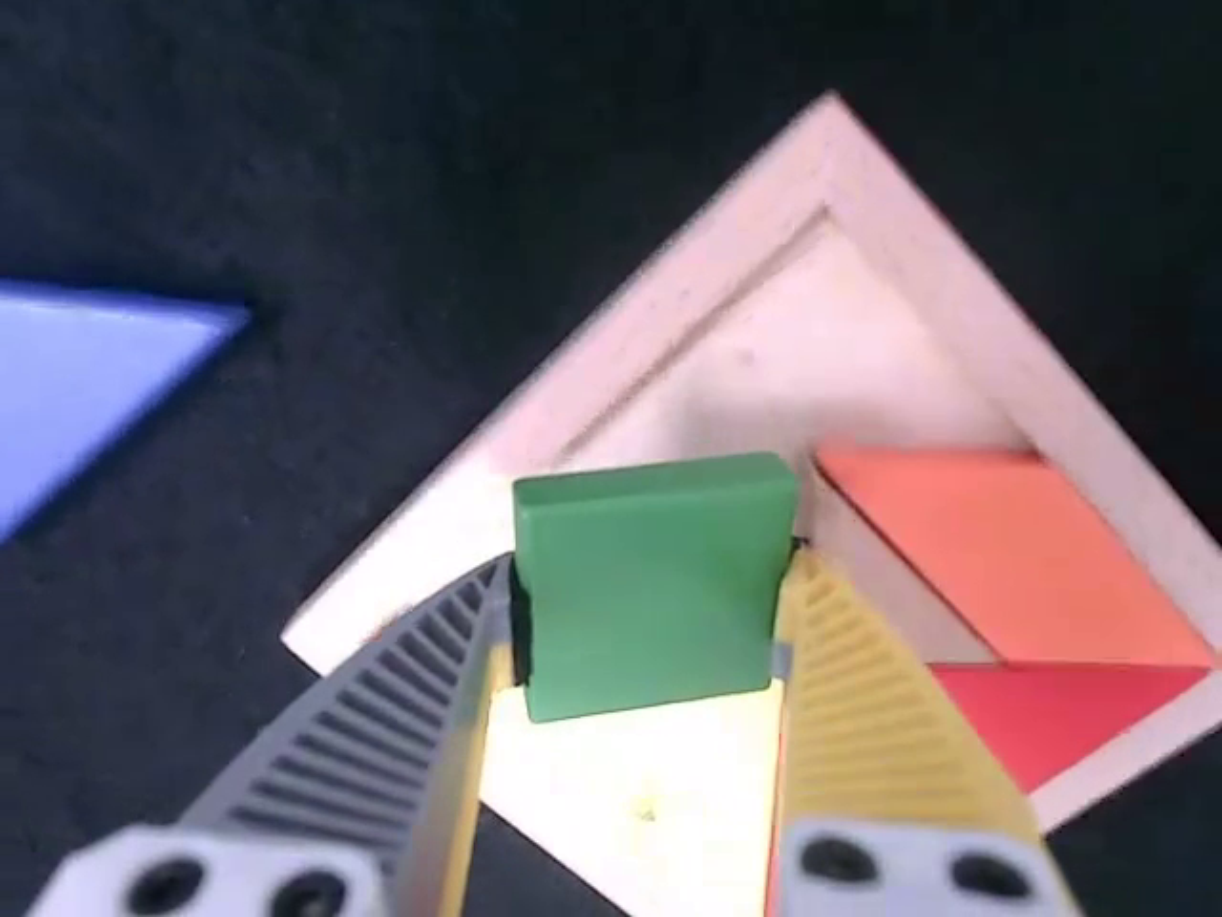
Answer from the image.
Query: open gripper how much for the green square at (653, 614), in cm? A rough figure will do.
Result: 4
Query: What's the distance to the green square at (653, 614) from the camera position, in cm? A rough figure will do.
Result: 12
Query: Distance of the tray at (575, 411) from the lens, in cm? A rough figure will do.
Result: 13
